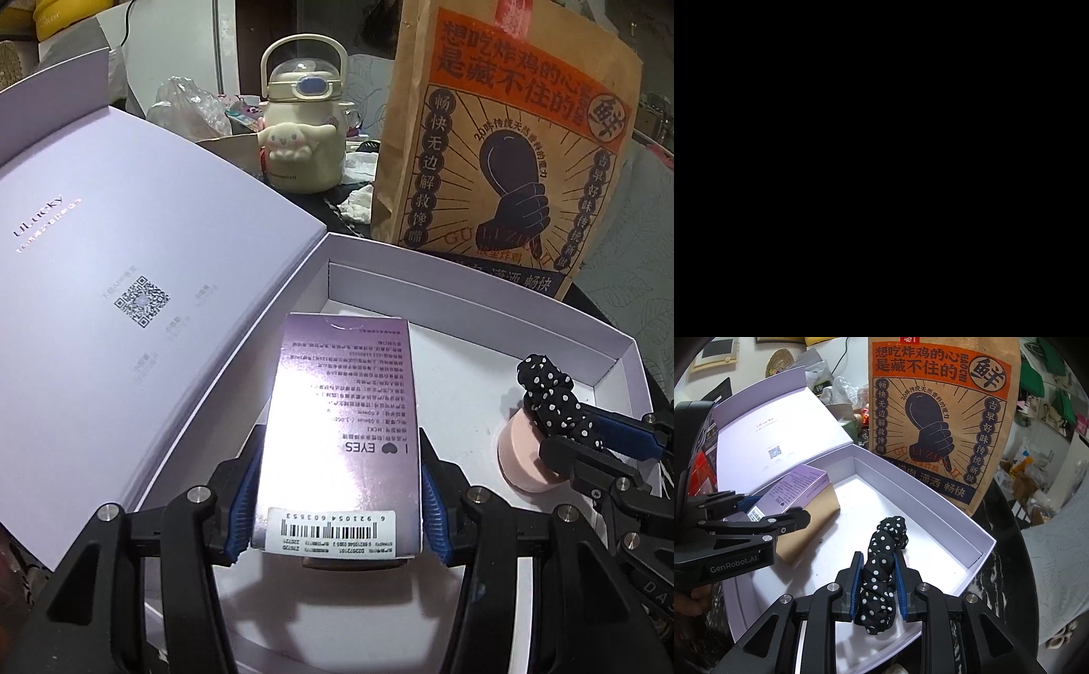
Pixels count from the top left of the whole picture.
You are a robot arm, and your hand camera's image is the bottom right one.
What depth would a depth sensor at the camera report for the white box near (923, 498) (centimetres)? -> roughly 15.6 centimeters
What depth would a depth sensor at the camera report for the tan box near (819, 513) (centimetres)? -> roughly 17.3 centimeters
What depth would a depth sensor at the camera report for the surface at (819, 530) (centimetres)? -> roughly 18.3 centimeters
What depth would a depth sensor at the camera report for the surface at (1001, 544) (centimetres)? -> roughly 15.9 centimeters
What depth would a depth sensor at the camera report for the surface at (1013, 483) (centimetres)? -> roughly 120.7 centimeters
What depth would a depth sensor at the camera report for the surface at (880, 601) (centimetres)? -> roughly 8.9 centimeters
